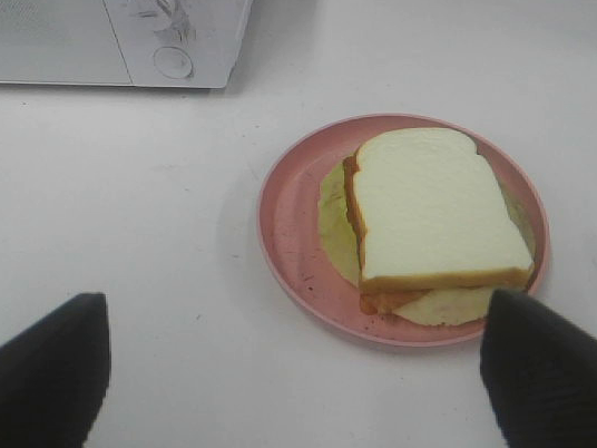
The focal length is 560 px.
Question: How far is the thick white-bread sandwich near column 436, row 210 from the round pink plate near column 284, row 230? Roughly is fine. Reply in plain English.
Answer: The estimated distance from the round pink plate near column 284, row 230 to the thick white-bread sandwich near column 436, row 210 is 119 millimeters.

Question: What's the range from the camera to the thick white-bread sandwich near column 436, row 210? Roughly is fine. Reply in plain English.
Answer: From the viewpoint of this photo, the thick white-bread sandwich near column 436, row 210 is 381 millimeters away.

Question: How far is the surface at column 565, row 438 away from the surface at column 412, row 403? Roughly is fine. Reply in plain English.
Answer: In the real scene, the surface at column 565, row 438 and the surface at column 412, row 403 are separated by 275 millimeters, point to point.

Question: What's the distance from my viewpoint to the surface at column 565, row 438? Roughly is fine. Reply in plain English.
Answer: Along the camera's viewing axis, the surface at column 565, row 438 is 93 millimeters out.

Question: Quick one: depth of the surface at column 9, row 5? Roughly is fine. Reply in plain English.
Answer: The camera is separated from the surface at column 9, row 5 by 469 millimeters.

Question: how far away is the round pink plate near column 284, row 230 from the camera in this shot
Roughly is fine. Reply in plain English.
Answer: In this image, the depth of the round pink plate near column 284, row 230 is roughly 435 millimeters.

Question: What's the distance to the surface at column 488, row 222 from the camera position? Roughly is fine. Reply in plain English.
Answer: The estimated depth of the surface at column 488, row 222 from the camera is 375 millimeters.

